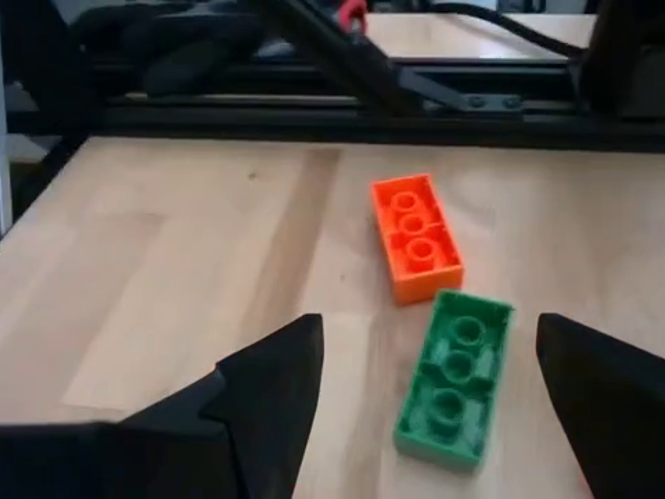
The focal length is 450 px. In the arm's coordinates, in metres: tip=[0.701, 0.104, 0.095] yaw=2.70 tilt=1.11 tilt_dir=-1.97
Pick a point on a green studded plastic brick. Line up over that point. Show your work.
Green studded plastic brick: pixel (444, 423)
Going straight down, the gripper lands at: (439, 439)
Error right in the image ≈ 0.002 m
Error up in the image ≈ 0.004 m
Image right, in the arm's axes = (cos(yaw), sin(yaw)) = (cos(2.70), sin(2.70)) = (-0.904, 0.427)
Image up, in the arm's axes = (-sin(yaw), cos(yaw)) = (-0.427, -0.904)
Move = error right × image right + error up × image up = 0.002 × (-0.904, 0.427) + 0.004 × (-0.427, -0.904) = (-0.004, -0.003) m
Target = tip + move = (0.701, 0.104) + (-0.004, -0.003) = (0.697, 0.101) m
Length of the move = √((-0.004)² + (-0.003)²) = 0.005 m
Lined up already (within 0.02 m)? 0.005 < 0.02, so yes
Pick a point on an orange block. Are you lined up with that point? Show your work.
Orange block: pixel (426, 265)
Going straight down, the gripper lands at: (439, 439)
Error right in the image ≈ -0.001 m
Error up in the image ≈ 0.075 m
Image right, in the arm's axes = (cos(yaw), sin(yaw)) = (cos(2.70), sin(2.70)) = (-0.904, 0.427)
Image up, in the arm's axes = (-sin(yaw), cos(yaw)) = (-0.427, -0.904)
Move = error right × image right + error up × image up = -0.001 × (-0.904, 0.427) + 0.075 × (-0.427, -0.904) = (-0.031, -0.068) m
Target = tip + move = (0.701, 0.104) + (-0.031, -0.068) = (0.670, 0.036) m
Length of the move = √((-0.031)² + (-0.068)²) = 0.075 m
Lined up (within 0.02 m)? 0.075 ≥ 0.02, so no
